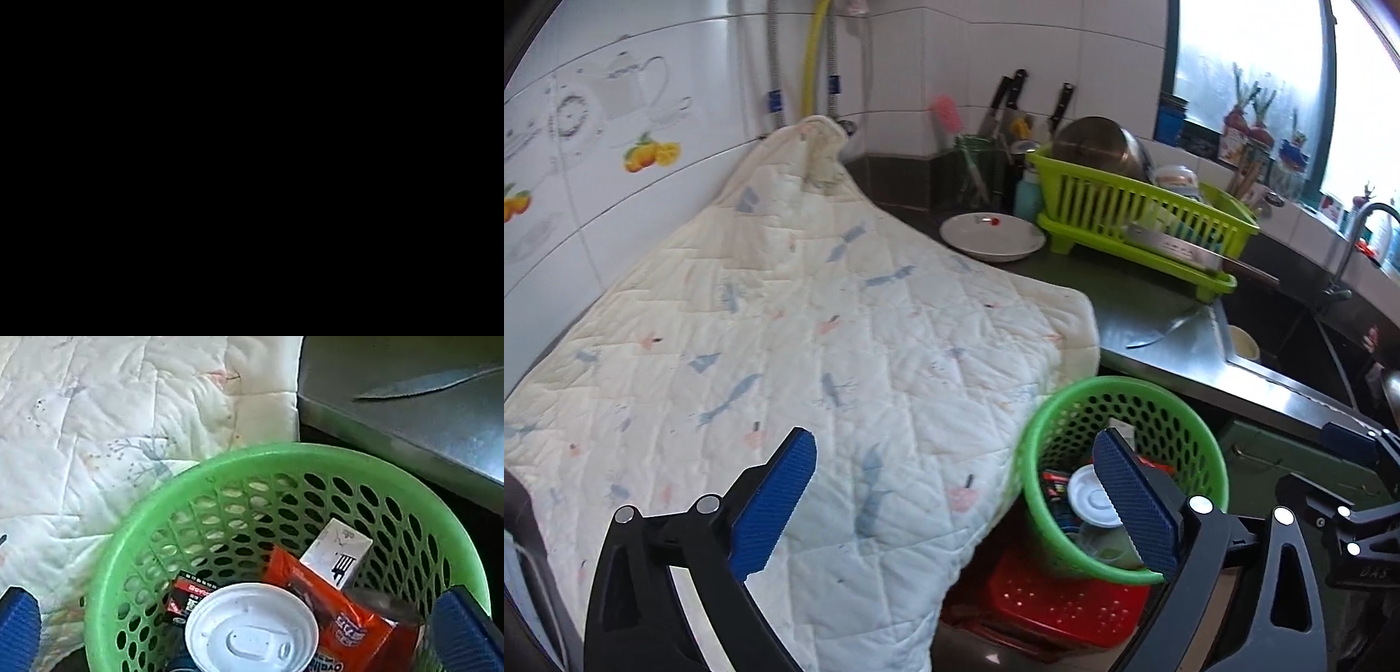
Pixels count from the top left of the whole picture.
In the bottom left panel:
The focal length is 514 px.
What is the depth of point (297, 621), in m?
0.365
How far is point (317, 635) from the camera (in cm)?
35.1
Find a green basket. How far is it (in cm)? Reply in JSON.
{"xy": [158, 537], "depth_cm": 39.3}
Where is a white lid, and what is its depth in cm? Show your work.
Position in the image: (251, 635)
Endpoints: (185, 637), (317, 637)
Size in the image = 317 − 185 = 132 px
Physical size ≈ 9.6 cm
Depth = focal length × physical size / size in the image = 514 × 9.6 / 132 = 37.4 cm
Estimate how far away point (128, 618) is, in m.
0.353
